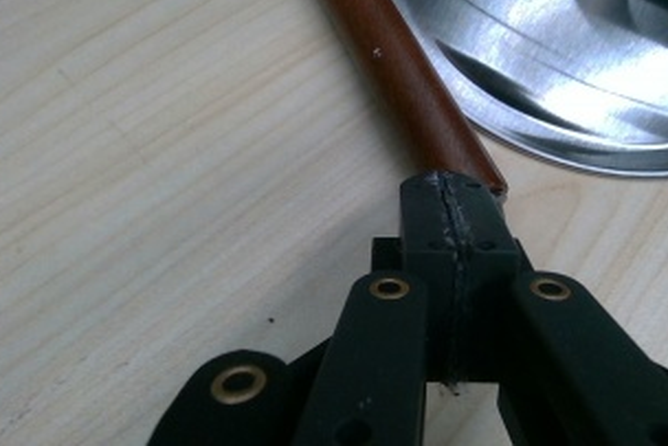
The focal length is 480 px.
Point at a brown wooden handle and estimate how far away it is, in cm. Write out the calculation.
Position in the image: (385, 51)
Edge pixels: (367, 71), (415, 41)
Apparent span = √((415 - 367)² + (71 - 41)²) = 57 px
Actual span ≈ 1.6 cm
Depth = focal length · actual span / apparent span = 480 · 1.6 / 57 = 13.5 cm
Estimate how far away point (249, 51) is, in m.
0.143
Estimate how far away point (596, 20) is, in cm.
15.2
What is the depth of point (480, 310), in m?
0.077
